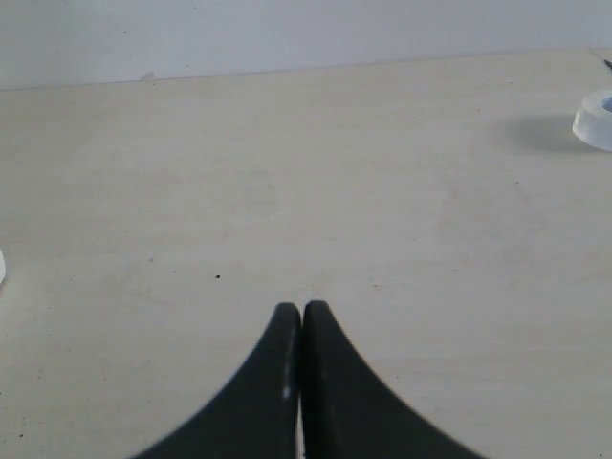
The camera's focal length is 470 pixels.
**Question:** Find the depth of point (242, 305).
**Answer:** 0.336 metres

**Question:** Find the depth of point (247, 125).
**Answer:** 0.546 metres

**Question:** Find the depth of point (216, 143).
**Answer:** 0.520 metres

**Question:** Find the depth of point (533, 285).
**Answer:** 0.332 metres

